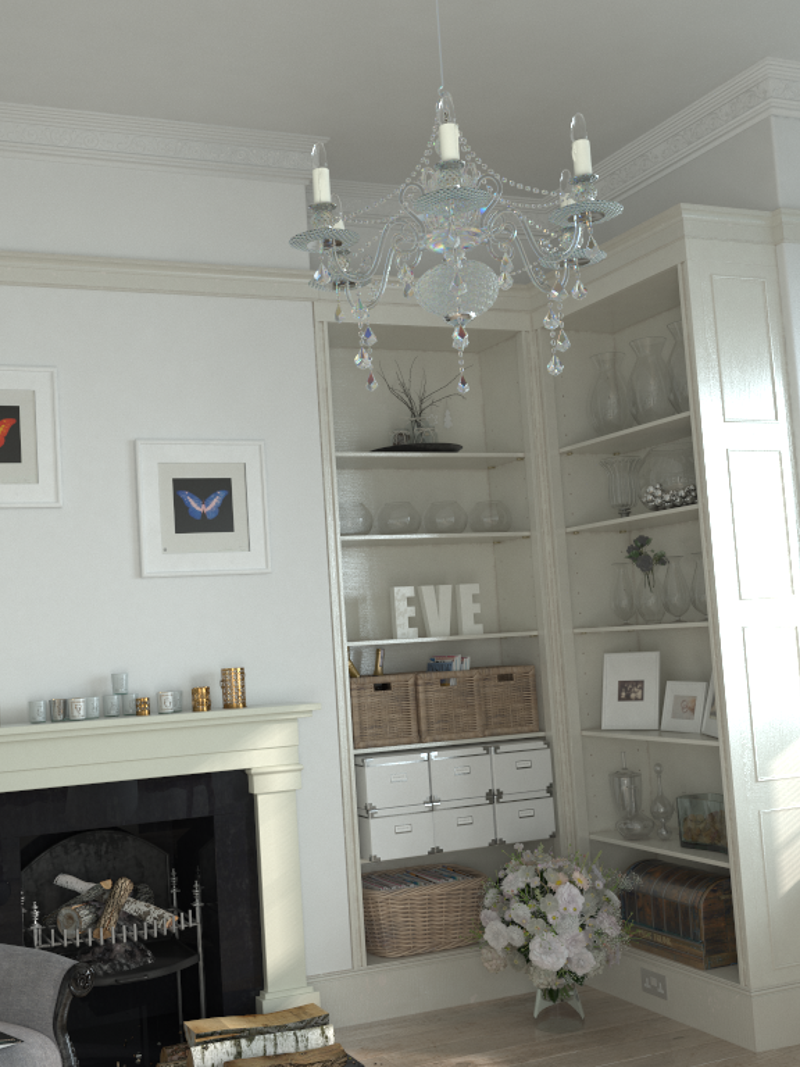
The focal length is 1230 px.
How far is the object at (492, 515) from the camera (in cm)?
515.1
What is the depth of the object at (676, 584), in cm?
465.7
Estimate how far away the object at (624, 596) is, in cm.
495.1
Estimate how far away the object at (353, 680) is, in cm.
493.1
